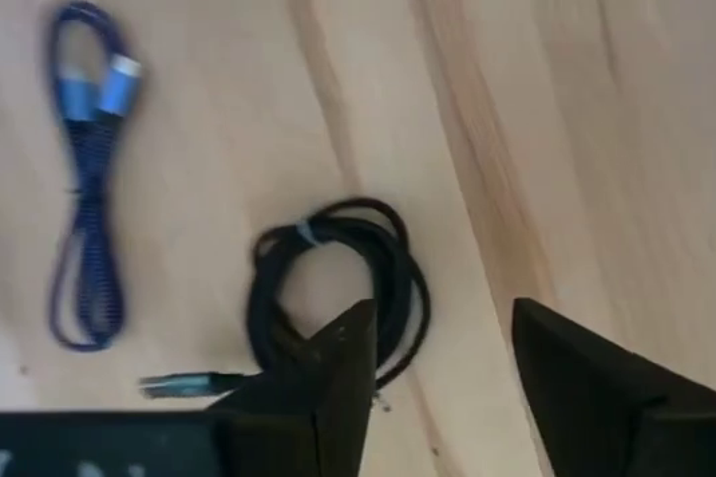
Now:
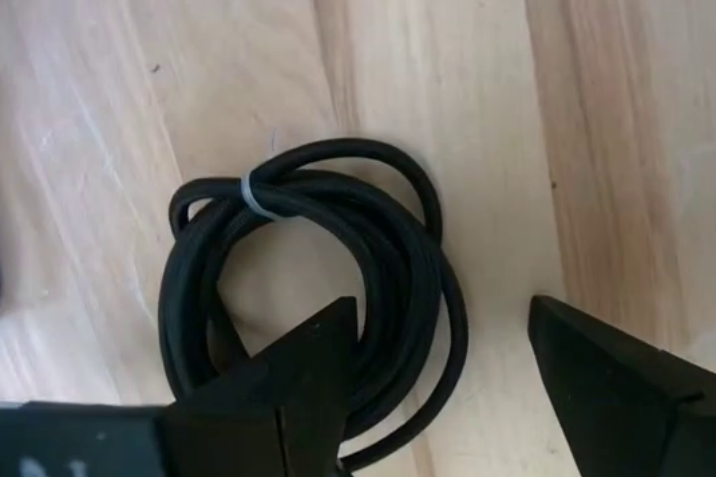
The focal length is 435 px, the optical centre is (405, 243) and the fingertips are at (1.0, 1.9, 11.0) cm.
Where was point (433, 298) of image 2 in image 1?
[407, 284]
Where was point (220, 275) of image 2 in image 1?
[278, 287]
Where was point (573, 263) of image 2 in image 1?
[486, 254]
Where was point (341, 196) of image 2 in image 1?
[352, 228]
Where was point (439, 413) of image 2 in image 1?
[418, 352]
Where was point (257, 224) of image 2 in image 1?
[303, 250]
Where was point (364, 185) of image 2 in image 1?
[365, 222]
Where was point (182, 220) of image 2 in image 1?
[257, 255]
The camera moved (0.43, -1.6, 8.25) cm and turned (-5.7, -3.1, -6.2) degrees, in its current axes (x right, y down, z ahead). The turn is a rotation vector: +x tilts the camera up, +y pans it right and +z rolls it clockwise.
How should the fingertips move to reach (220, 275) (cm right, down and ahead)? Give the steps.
Match in image 1: (278, 287)
Lens distortion: small
Corrected for the turn = (278, 287) rotated by (5.7, 3.1, 6.2) degrees = (302, 231)
Shift in x = 302 - 220 = 82 px
Pixels from centre = 302 - 405 = -103 px
Depth = (focal length * move right - pixels from centre * move ahead) / shift = (435 * 0.43 - (-103) * 8.25) / 82 = (187.05 - (-849.75)) / 82 = 1036.8 / 82 = 12.6 cm
Right of the camera = (x - centre x) * depth / focal length = (220 - 405) * 12.6 / 435 = -5.4 cm
Down from the camera = (y - centre y) * depth / focal length = (275 - 243) * 12.6 / 435 = 0.9 cm
Offset = (right, down, depth) - fingertips = (-5.4, 0.9, 12.6) - (1.0, 1.9, 11.0) = (-6.4, -1.0, 1.6) cm
Between the fingers? no
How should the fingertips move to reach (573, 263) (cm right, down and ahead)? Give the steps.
Match in image 1: (486, 254)
Lens distortion: small
Corrected for the turn = (486, 254) rotated by (5.7, 3.1, 6.2) degrees = (511, 221)
Shift in x = 511 - 573 = -62 px
Pixels from centre = 511 - 405 = 106 px
Depth = (focal length * move right - pixels from centre * move ahead) / shift = (435 * 0.43 - 106 * 8.25) / (-62) = (187.05 - 874.5) / (-62) = -687.45 / (-62) = 11.1 cm
Right of the camera = (x - centre x) * depth / focal length = (573 - 405) * 11.1 / 435 = 4.3 cm
Down from the camera = (y - centre y) * depth / focal length = (263 - 243) * 11.1 / 435 = 0.5 cm
Offset = (right, down, depth) - fingertips = (4.3, 0.5, 11.1) - (1.0, 1.9, 11.0) = (3.3, -1.4, 0.1) cm
Between the fingers? maybe
